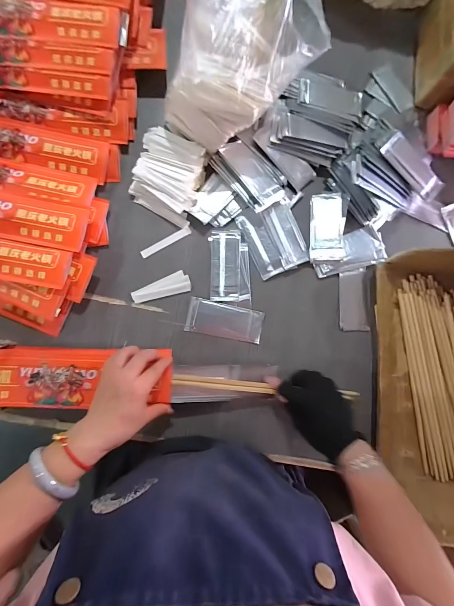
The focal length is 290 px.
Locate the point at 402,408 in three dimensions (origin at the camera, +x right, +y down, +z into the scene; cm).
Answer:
(28.4, 17.1, 46.3)

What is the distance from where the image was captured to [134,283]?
0.470m

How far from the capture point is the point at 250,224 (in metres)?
0.492

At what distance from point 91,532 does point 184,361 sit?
25.1 centimetres

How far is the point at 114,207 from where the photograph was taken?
0.480 metres

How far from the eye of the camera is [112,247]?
0.472 meters

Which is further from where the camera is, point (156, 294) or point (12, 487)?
point (156, 294)

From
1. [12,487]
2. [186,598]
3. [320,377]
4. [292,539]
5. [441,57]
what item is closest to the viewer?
[186,598]

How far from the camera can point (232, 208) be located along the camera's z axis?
0.489 metres

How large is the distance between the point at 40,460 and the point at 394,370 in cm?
50.9

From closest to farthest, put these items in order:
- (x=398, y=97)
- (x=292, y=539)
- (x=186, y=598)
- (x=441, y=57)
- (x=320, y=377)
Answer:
1. (x=186, y=598)
2. (x=292, y=539)
3. (x=320, y=377)
4. (x=441, y=57)
5. (x=398, y=97)

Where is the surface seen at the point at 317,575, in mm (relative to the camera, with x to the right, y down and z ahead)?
(69, 206, 217)

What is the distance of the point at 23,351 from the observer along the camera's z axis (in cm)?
42.8

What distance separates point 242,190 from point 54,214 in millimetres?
293

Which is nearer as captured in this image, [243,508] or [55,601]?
[55,601]

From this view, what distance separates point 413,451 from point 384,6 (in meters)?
0.828

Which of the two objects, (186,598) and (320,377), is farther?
(320,377)

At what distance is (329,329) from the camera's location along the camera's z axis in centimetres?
49.2

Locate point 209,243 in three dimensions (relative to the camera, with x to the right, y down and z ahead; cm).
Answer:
(-2.9, -10.1, 48.3)

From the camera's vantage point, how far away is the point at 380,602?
9.07 inches

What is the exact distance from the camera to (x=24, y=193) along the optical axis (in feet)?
1.442

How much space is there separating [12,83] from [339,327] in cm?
65.7

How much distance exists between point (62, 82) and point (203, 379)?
51.3 centimetres
